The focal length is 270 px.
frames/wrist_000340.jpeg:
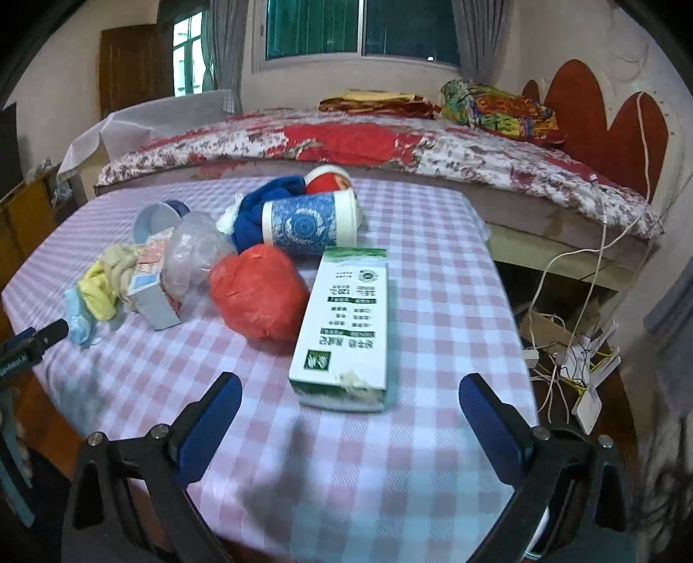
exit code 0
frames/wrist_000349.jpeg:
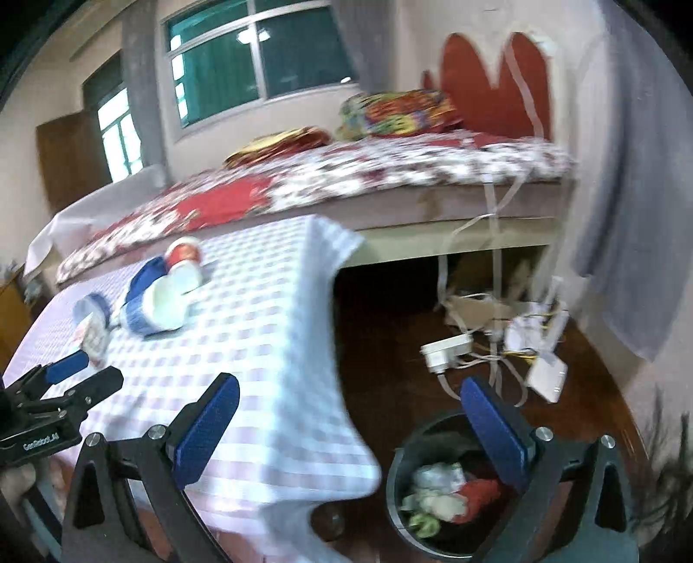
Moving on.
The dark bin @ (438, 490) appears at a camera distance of 0.384 m.
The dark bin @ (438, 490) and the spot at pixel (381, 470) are 0.151 m apart.
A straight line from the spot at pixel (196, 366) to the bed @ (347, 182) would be 0.459 m long.
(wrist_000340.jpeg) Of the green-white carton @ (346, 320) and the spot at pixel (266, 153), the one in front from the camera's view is the green-white carton @ (346, 320).
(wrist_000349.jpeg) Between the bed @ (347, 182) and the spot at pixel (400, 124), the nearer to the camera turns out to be the bed @ (347, 182).
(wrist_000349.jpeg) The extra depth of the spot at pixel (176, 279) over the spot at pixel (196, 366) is 0.108 m.
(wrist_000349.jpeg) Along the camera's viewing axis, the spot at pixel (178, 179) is 1.831 m out.
